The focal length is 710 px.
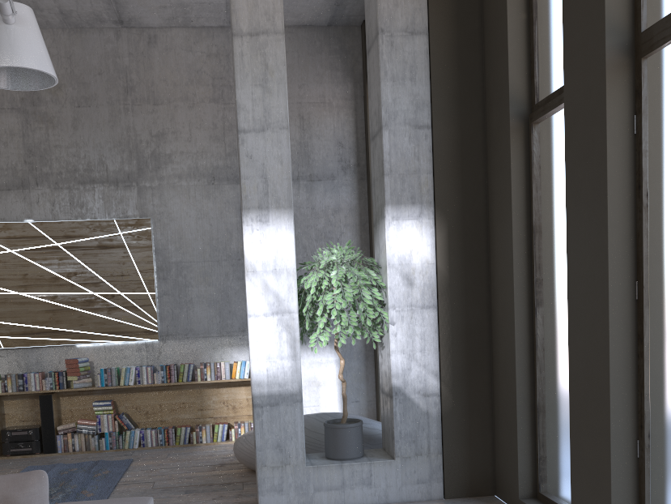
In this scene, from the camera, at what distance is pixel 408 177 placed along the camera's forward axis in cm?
590

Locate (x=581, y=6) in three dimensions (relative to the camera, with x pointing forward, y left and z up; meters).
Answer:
(4.44, -1.42, 1.40)

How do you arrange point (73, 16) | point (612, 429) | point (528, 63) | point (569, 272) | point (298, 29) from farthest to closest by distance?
point (298, 29) → point (73, 16) → point (528, 63) → point (569, 272) → point (612, 429)

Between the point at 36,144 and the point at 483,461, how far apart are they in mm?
6474

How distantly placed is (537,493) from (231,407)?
4566mm

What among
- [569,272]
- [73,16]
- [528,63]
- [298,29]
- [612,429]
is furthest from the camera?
[298,29]

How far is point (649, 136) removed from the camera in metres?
4.08

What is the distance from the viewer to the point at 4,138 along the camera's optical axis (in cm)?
876

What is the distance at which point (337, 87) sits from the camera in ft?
30.8

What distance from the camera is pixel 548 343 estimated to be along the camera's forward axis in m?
5.29

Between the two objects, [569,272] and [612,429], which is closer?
[612,429]

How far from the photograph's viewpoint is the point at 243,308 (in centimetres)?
900

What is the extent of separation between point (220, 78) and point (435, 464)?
5651 millimetres

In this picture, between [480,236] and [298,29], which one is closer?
[480,236]

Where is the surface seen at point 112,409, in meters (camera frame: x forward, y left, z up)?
(8.46, 2.74, -1.92)

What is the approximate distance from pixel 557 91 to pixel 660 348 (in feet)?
6.66

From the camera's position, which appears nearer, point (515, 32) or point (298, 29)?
point (515, 32)

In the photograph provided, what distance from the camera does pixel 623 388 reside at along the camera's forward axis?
4042 millimetres

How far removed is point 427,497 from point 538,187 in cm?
262

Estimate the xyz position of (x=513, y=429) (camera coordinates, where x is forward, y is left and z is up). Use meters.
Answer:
(5.42, -1.39, -1.37)

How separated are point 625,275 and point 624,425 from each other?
85 cm

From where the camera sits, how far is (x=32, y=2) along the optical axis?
8.24 metres

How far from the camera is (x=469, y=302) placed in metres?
5.89
